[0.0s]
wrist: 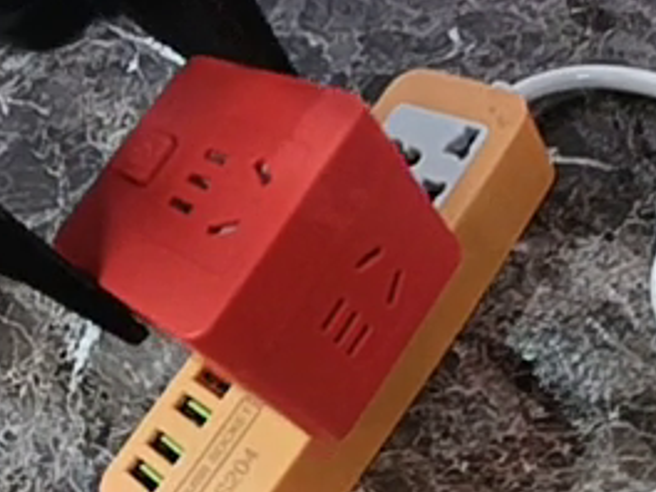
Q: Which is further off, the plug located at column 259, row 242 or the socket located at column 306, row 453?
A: the socket
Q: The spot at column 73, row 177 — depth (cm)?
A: ~36.4 cm
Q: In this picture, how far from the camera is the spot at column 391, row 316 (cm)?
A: ~19.3 cm
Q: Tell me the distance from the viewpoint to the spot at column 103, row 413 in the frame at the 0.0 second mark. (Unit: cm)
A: ~27.8 cm
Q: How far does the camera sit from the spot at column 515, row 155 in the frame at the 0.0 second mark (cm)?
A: ~23.0 cm
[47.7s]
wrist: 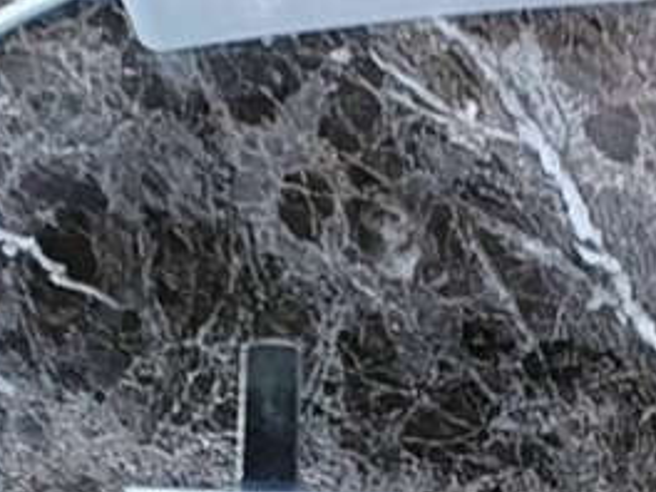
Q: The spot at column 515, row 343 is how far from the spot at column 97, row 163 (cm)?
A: ~12.1 cm
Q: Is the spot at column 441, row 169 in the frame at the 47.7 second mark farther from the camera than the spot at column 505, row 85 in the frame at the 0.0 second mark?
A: no
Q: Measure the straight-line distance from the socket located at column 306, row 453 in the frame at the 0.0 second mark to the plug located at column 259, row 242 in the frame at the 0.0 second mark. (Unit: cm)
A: ~6.8 cm
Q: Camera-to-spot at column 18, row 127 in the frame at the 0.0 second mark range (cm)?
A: ~41.2 cm
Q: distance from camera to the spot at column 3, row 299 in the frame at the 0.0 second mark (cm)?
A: ~33.9 cm
